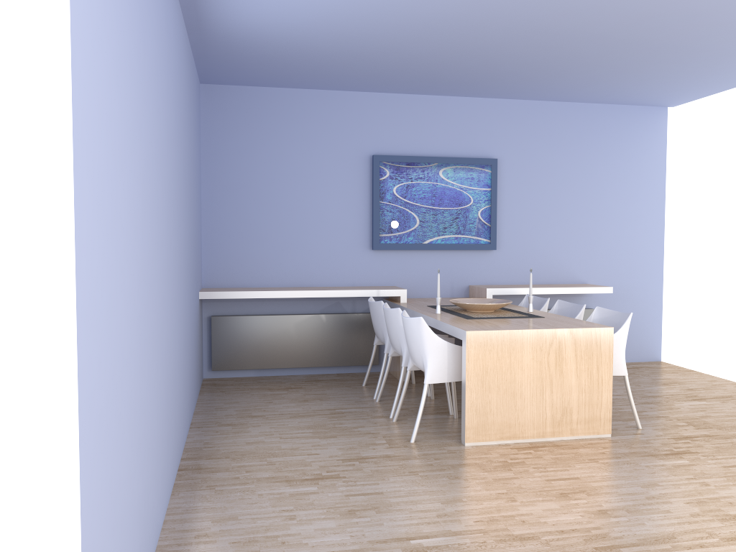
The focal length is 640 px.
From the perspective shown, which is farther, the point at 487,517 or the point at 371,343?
the point at 371,343

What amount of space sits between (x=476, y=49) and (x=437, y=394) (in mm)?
2736

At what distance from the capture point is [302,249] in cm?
603

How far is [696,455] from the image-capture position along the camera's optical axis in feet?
12.4

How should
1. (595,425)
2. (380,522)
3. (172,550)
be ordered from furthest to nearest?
1. (595,425)
2. (380,522)
3. (172,550)

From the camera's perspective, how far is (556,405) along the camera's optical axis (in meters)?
4.06

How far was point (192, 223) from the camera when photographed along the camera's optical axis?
4715 millimetres

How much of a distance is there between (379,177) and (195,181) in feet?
5.81

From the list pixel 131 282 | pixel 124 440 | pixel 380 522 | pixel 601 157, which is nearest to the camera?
pixel 124 440

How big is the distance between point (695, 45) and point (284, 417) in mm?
4015

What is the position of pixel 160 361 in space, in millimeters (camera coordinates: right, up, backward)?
(-915, -379, -2813)

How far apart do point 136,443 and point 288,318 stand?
3.80m

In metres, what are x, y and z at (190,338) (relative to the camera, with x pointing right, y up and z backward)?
(-1.25, -0.44, -4.50)

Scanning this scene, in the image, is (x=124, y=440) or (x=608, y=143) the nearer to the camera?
(x=124, y=440)

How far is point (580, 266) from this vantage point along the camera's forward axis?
21.7ft

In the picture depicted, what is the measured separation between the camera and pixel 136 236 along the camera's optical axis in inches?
86.5

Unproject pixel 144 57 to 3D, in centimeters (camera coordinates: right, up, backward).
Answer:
(-84, 83, -241)

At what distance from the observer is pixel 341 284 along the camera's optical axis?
612 centimetres

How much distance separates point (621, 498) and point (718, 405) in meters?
2.37

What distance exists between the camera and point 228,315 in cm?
587

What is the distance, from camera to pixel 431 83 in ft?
18.8

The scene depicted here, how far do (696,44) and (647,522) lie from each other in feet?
11.4

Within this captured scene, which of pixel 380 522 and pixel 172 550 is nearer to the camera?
pixel 172 550
